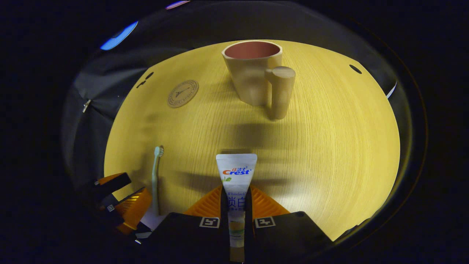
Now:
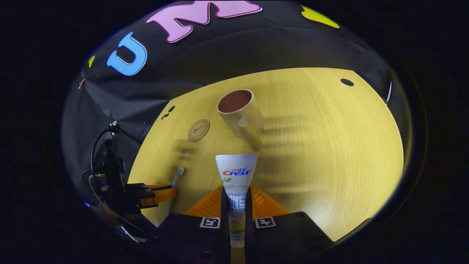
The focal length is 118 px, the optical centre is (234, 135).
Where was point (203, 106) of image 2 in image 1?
[188, 68]
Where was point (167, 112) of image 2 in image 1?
[144, 79]
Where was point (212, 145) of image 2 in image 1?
[203, 112]
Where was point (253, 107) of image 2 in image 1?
[279, 61]
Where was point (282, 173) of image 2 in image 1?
[305, 150]
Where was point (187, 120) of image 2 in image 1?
[167, 84]
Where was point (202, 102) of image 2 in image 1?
[187, 64]
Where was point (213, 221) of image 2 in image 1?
on the gripper
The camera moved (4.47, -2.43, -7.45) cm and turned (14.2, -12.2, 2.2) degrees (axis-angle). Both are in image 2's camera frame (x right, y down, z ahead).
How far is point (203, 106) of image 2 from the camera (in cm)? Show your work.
In image 1: (188, 68)
Lens distortion: too large to triangulate
Depth by eye ~ 45.3 cm
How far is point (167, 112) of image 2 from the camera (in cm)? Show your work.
In image 1: (144, 79)
Lens distortion: too large to triangulate
Depth by eye ~ 62.5 cm
